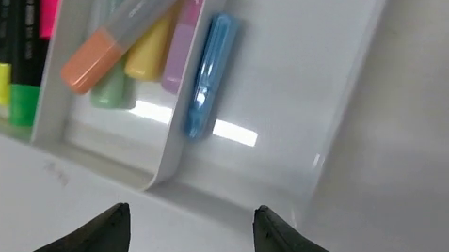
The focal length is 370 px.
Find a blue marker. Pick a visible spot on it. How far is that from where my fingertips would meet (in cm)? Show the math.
Where the fingertips would meet: pixel (190, 213), depth ≈ 14.9 cm
Blue marker: pixel (211, 74), depth ≈ 23.4 cm
Ahead = object depth - fingertip depth = 23.4 - 14.9 = 8.5 cm
Right of the fingertips ≈ 1.0 cm
Down from the fingertips ≈ -7.7 cm
Total distance = √(ahead² + right² + down²) = √(8.5² + 1.0² + (-7.7)²) = 11.5 cm
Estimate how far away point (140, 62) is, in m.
0.246
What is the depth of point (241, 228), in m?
0.264
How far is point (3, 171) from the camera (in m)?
0.320
